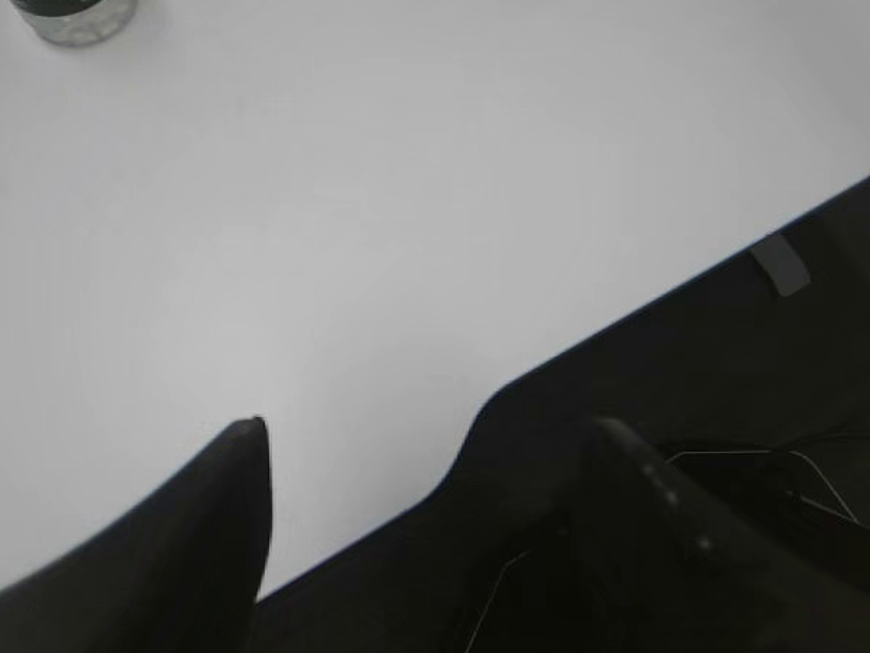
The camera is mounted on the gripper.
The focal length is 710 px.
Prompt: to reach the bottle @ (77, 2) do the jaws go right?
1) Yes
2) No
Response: 2

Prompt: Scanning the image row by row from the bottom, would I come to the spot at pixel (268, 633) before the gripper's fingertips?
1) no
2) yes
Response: 2

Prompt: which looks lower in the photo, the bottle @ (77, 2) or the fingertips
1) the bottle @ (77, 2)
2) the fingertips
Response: 2

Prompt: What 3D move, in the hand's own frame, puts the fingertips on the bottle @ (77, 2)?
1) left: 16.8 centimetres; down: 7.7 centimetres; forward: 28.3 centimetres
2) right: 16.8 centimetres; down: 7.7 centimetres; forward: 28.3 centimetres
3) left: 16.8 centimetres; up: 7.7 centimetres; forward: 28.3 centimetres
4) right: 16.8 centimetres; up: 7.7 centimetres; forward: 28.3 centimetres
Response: 3

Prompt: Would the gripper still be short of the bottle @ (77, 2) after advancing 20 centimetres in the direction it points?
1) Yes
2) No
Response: 1

